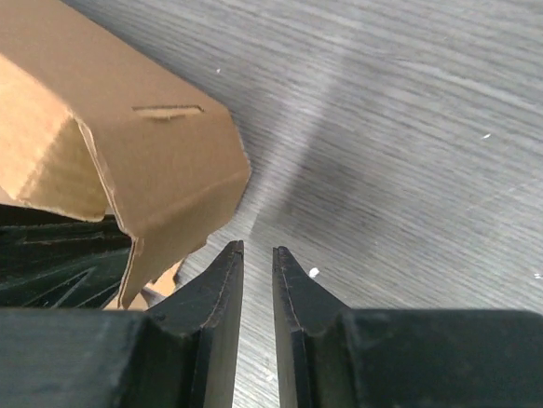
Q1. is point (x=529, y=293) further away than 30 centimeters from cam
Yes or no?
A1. no

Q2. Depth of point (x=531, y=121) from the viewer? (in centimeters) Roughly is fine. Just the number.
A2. 12

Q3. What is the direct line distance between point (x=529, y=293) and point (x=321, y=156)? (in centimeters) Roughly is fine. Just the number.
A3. 9

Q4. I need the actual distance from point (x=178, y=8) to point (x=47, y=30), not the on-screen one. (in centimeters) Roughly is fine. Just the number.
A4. 6

